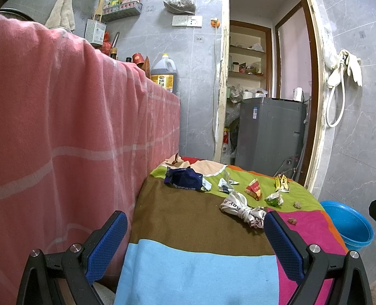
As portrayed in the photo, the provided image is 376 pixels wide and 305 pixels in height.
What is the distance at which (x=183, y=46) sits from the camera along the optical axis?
800mm

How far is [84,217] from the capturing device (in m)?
0.15

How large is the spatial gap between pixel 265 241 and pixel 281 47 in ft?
7.49

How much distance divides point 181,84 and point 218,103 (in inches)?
8.76

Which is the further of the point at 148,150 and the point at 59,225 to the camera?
the point at 148,150

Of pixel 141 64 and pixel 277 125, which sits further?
pixel 277 125

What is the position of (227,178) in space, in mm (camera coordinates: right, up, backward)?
(107, -71, -439)

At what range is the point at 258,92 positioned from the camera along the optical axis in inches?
80.31

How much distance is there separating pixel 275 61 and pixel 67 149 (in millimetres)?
2405

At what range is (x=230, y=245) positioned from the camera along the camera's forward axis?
0.21m

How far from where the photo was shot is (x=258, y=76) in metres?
1.96

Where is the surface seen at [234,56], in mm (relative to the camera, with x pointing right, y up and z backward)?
(621, 1337, -1976)

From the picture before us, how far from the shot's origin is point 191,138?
92.2 centimetres

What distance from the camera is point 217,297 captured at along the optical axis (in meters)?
0.13

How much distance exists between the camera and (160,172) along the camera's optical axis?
1.165ft

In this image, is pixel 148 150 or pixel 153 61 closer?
pixel 148 150

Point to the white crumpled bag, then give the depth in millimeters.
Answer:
(243, 210), 263 millimeters

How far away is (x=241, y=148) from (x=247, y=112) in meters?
0.37
